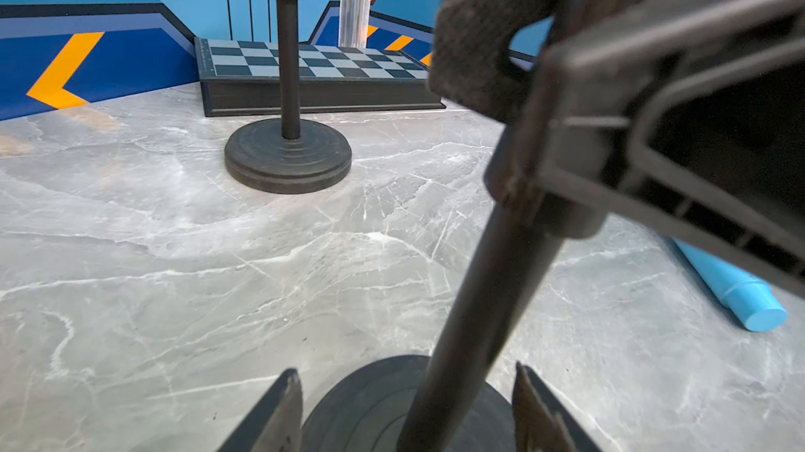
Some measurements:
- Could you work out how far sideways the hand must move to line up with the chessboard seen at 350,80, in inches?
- For the chessboard seen at 350,80: 2.9 inches to the left.
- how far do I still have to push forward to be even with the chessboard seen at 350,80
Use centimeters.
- About 38.0 centimeters along the axis.
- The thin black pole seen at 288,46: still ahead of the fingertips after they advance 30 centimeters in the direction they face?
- no
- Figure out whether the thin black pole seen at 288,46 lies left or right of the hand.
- I'm going with left.
